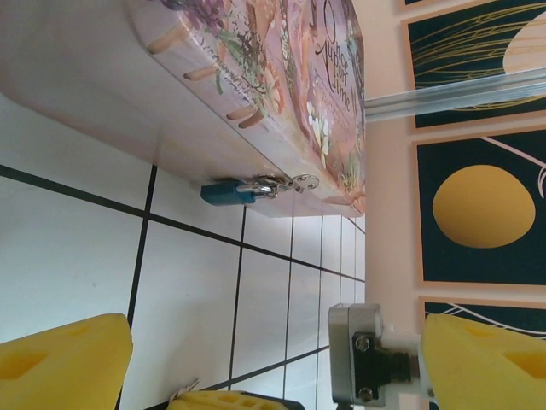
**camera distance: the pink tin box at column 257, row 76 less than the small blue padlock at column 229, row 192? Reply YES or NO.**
YES

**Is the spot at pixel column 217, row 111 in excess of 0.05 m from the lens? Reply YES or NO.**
YES

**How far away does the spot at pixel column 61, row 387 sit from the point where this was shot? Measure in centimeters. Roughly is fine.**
Around 7 cm

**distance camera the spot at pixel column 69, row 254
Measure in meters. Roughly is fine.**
Around 0.14 m

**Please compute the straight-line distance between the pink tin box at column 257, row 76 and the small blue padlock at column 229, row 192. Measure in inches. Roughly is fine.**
Around 4 in

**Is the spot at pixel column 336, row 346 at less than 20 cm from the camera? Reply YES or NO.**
YES

